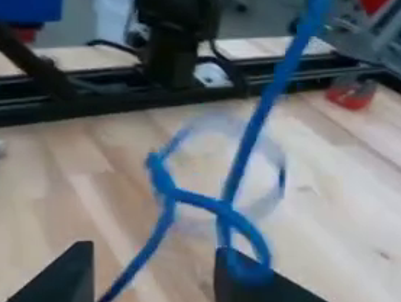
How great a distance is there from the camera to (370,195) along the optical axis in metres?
0.49

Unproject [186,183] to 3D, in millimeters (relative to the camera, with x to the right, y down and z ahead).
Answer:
(-15, 30, 437)

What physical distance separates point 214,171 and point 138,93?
0.13m

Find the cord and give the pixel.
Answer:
(229, 204)

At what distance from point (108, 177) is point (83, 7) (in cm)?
282.8

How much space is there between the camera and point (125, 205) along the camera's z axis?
390 millimetres

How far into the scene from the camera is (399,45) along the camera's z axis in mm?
2120

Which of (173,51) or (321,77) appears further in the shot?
(321,77)

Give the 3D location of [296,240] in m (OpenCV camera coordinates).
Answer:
(0.077, 0.075, 0.406)

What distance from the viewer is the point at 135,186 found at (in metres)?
0.41

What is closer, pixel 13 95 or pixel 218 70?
pixel 13 95

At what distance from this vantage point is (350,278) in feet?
1.26

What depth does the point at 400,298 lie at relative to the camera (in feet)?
1.24

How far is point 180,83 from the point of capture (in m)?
0.55

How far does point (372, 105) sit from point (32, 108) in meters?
0.46

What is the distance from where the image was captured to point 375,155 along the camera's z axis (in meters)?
0.56

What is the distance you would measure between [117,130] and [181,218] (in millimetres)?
141

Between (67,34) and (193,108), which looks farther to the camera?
(67,34)
